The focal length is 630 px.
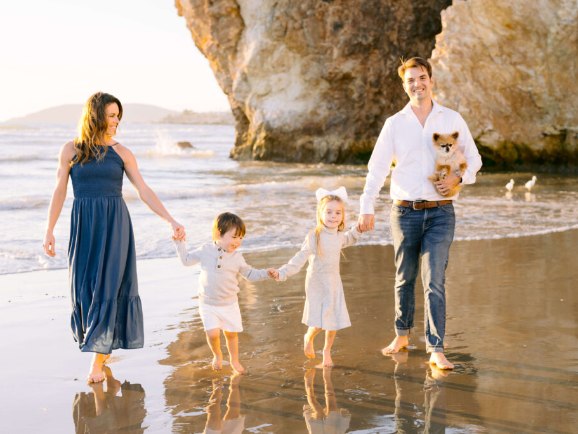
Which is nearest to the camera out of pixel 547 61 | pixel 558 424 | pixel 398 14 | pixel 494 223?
pixel 558 424

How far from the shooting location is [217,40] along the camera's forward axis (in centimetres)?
2406

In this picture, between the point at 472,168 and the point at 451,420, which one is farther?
the point at 472,168

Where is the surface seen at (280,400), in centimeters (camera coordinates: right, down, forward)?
(-5, 102, 351)

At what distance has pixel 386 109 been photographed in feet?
75.2

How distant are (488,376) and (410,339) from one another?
33.1 inches

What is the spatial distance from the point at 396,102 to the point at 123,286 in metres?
20.0

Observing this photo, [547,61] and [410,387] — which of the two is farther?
[547,61]

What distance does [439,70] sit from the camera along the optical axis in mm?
17072

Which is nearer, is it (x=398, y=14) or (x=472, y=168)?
(x=472, y=168)

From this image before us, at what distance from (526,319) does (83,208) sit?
3.37 metres

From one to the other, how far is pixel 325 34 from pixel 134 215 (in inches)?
568

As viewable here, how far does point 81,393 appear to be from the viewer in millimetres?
3638

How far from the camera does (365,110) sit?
22.9 metres

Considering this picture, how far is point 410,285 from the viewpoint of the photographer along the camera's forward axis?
429cm

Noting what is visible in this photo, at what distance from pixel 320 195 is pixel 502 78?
556 inches

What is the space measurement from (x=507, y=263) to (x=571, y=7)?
11.3 m

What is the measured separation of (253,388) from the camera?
368 cm

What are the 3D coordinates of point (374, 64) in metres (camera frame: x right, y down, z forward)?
(3.04, -5.44, 22.61)

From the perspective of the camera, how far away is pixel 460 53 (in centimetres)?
1678

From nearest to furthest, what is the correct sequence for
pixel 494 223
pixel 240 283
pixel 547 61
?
pixel 240 283
pixel 494 223
pixel 547 61

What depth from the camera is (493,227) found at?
924cm

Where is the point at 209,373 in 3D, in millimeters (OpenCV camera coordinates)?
(-498, 984, 3951)
